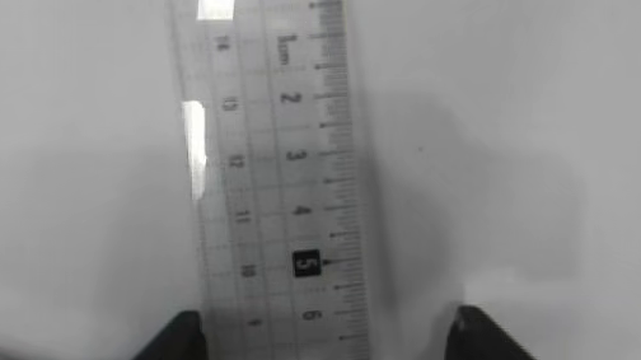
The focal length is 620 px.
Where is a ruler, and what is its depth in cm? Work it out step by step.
Location: (255, 9)
Endpoints: (199, 241), (360, 229)
Size in the image = √((360 - 199)² + (241 - 229)²) = 161 px
Physical size ≈ 3.1 cm
Distance = focal length × physical size / size in the image = 620 × 3.1 / 161 = 11.9 cm
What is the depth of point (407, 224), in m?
0.120
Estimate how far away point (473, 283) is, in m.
0.124
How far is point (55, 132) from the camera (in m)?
0.115
